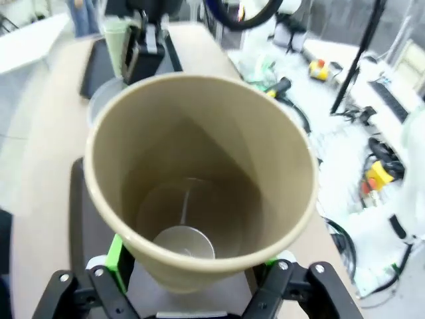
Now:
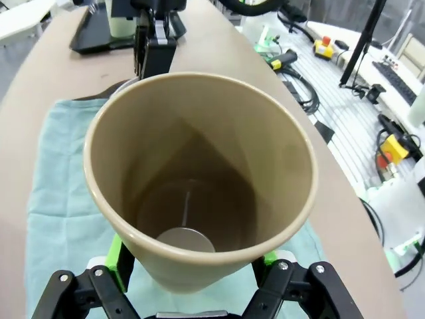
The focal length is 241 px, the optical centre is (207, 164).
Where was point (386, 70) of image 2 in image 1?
[380, 88]
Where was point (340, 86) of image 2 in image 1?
[331, 115]
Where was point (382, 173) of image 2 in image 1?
[364, 199]
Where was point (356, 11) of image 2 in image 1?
[355, 18]
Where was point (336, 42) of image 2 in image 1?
[331, 63]
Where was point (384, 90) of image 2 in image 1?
[375, 112]
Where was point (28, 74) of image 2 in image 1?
[43, 118]
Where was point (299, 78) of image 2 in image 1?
[292, 106]
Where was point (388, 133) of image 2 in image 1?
[376, 157]
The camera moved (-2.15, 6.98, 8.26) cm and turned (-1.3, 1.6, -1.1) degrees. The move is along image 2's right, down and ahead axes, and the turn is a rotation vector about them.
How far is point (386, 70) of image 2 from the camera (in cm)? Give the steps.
In image 1: (380, 88)
Lens distortion: too large to triangulate
Estimated depth ≈ 81.2 cm
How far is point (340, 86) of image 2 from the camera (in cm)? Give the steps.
In image 1: (331, 115)
Lens distortion: too large to triangulate
Estimated depth ≈ 64.9 cm
